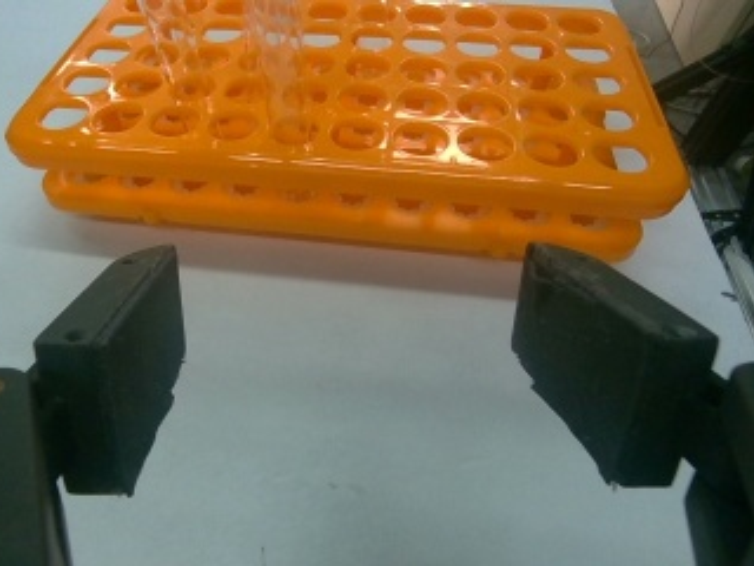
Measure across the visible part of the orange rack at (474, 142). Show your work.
Physical span ≈ 23.9 cm
Opposite edges: (23, 108), (670, 138)
Span in pixels = √((670 - 23)² + (138 - 108)²) = 648 px
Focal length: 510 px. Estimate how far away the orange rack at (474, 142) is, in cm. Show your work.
Distance = focal length · physical span / span in pixels = 510 · 23.9 / 648 = 18.8 cm
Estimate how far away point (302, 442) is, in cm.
16.5
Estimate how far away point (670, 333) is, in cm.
7.0
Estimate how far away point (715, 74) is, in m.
1.114
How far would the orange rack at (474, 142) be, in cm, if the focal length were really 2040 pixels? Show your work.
Distance = focal length · physical span / span in pixels = 2040 · 23.9 / 648 = 75.2 cm
